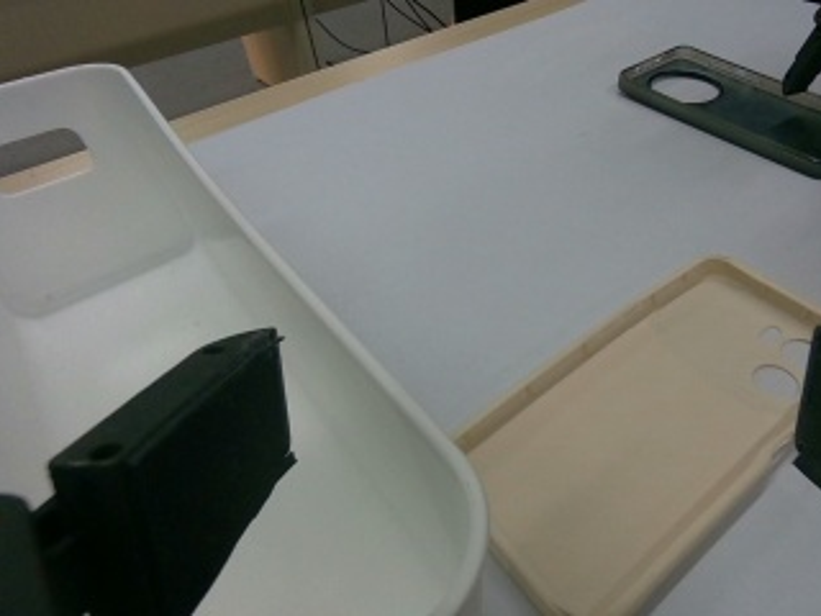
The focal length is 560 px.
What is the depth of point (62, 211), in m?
0.26
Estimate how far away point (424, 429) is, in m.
0.11
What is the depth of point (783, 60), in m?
0.45
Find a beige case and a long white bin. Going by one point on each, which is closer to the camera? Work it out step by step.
Beige case: pixel (624, 453), depth ≈ 20.5 cm
Long white bin: pixel (119, 270), depth ≈ 28.5 cm
Comparison: 20.5 < 28.5
Closer: beige case
